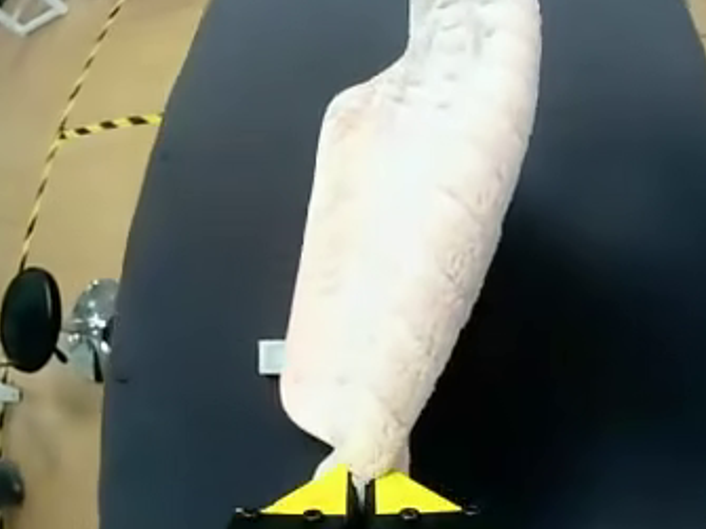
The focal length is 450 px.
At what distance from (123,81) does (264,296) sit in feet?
5.688

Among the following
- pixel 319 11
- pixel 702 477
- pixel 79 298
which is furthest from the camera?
pixel 79 298

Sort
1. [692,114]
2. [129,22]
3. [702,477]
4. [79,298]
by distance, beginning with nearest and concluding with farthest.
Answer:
1. [702,477]
2. [692,114]
3. [79,298]
4. [129,22]

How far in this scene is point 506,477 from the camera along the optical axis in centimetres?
33.9

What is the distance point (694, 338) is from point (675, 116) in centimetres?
23.8

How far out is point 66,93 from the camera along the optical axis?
1756 mm

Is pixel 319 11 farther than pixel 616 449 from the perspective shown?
Yes

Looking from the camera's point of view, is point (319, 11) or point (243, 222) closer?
point (243, 222)

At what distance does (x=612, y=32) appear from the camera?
41.4cm

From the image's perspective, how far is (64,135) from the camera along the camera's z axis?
1.676m

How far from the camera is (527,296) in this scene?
374 millimetres

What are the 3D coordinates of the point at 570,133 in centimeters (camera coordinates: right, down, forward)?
(21.7, -13.5, 39.9)

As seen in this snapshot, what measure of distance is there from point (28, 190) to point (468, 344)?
2113 millimetres

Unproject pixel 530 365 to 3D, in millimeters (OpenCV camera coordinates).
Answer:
(154, 86, 359)

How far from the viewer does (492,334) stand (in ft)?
1.225

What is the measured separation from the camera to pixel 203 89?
20.54 inches

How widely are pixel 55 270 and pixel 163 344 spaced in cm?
143.6

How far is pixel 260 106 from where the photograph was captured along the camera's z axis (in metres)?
0.491

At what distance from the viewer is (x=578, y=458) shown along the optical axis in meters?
0.329

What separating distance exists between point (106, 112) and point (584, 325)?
75.54 inches

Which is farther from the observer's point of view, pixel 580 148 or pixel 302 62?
pixel 302 62

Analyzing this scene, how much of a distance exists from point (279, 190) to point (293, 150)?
0.156 ft

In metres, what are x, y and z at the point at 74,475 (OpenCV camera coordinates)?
(-1.021, 0.749, 1.264)
